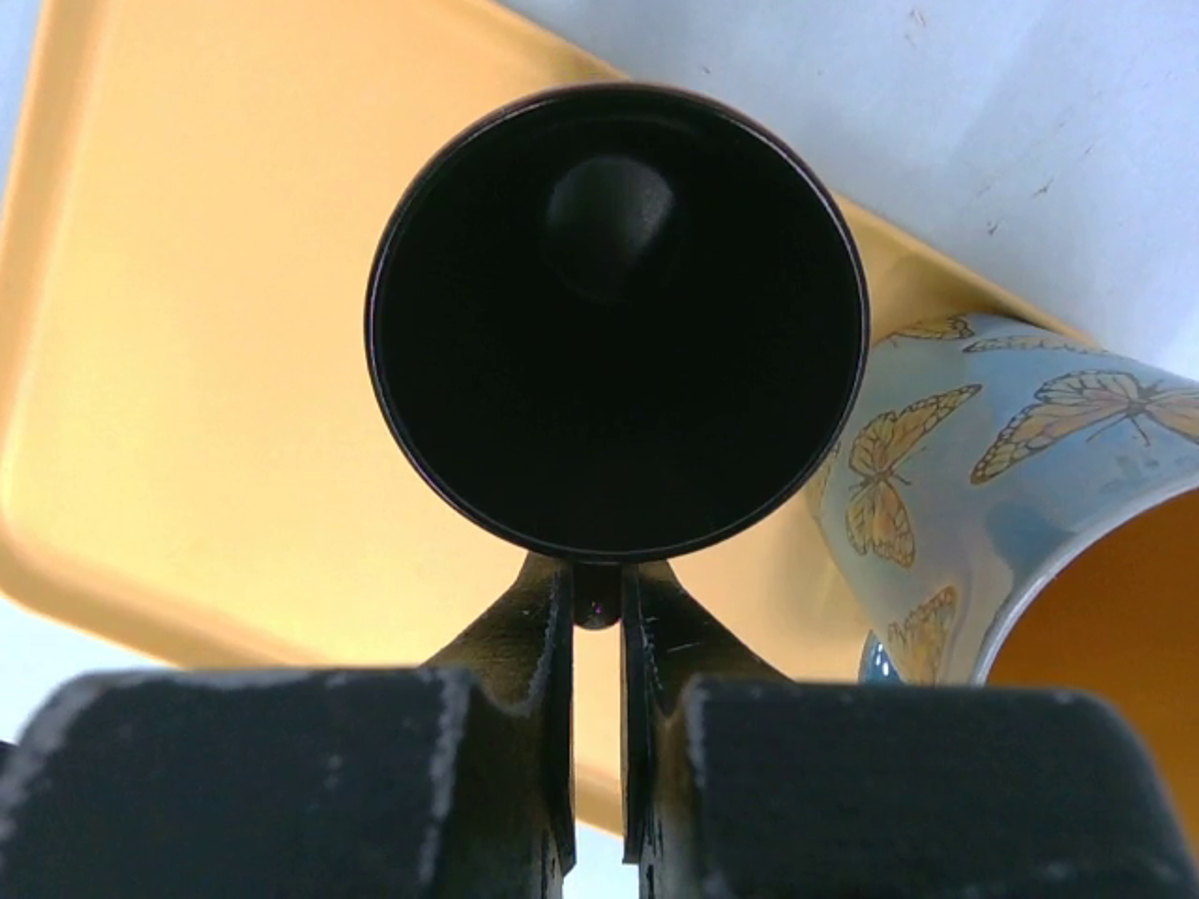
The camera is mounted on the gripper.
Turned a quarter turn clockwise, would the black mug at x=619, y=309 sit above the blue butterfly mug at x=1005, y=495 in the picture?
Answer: Yes
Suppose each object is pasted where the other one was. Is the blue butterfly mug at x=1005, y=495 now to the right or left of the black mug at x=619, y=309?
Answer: Left
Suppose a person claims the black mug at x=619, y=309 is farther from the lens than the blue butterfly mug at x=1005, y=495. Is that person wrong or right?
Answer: Right
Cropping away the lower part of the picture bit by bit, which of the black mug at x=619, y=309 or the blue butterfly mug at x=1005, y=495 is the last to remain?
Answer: The black mug
